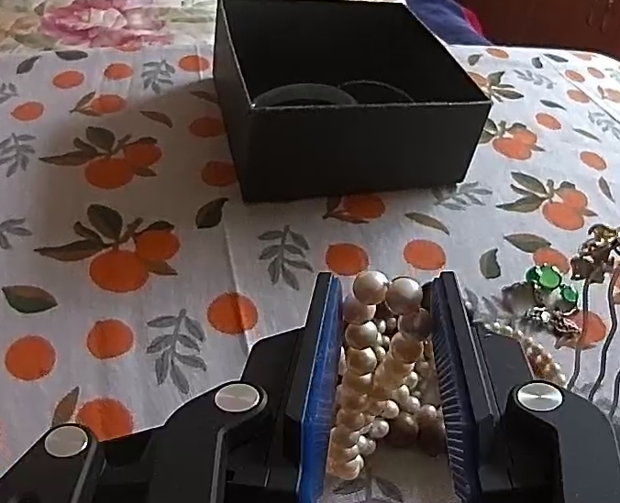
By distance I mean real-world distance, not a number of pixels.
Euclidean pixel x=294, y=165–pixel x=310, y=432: 20 cm
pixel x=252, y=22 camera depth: 33 cm
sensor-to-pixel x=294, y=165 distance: 27 cm
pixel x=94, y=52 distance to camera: 36 cm
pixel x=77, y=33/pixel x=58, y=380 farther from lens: pixel x=77, y=33
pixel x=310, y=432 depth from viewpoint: 8 cm
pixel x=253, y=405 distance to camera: 8 cm
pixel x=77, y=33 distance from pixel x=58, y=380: 97 cm
